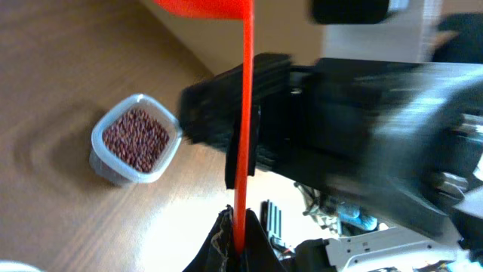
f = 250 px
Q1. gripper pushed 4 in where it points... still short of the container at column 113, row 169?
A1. yes

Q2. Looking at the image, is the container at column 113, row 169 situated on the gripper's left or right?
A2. Left, no doubt.

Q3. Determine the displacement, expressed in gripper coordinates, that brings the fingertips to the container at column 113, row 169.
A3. Move 6.9 in left, 4.6 in down and 8.2 in forward.

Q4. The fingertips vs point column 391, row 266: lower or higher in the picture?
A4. In the picture, the fingertips appear higher than point column 391, row 266.

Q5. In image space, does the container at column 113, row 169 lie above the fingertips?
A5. Yes.

